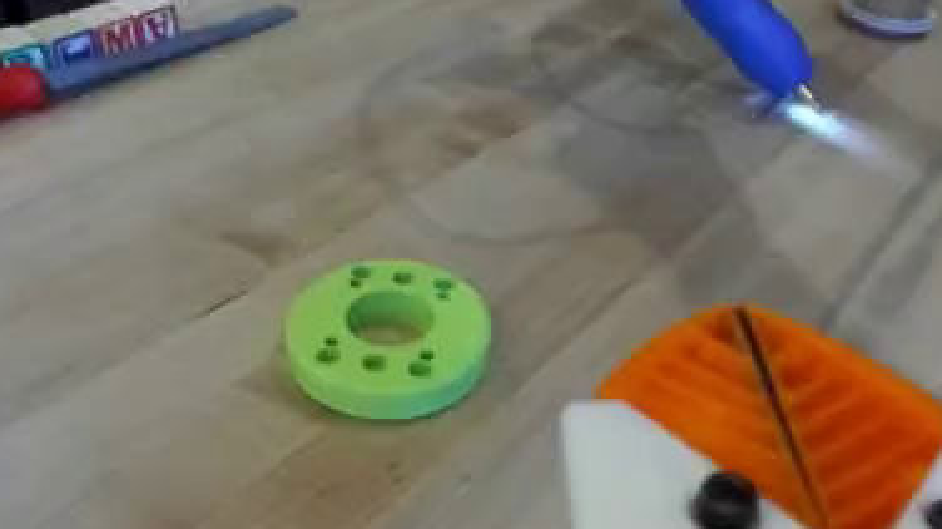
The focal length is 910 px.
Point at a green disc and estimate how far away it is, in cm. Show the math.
Location: (389, 322)
Endpoints: (286, 340), (489, 340)
Size in pixels = 489 - 286 = 203 px
True size ≈ 8.5 cm
Depth = focal length × true size / size in pixels = 910 × 8.5 / 203 = 38.1 cm
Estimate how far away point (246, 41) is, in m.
0.645
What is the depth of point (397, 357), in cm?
37.8
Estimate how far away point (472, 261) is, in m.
0.467
